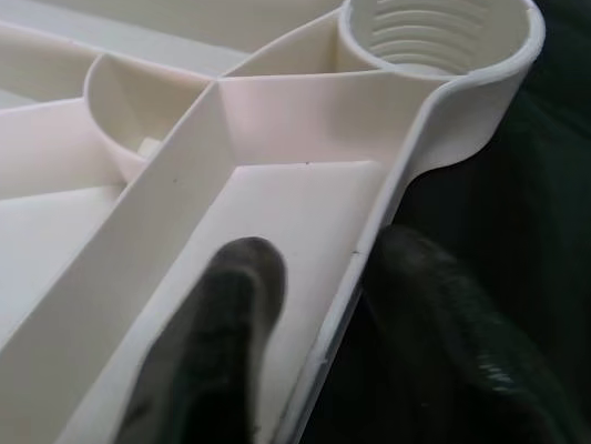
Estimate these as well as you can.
the surface at <207, 298> depth value - 0.069 metres
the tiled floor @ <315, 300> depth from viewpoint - Not in frame
threaded socket position in the image - <437, 26>
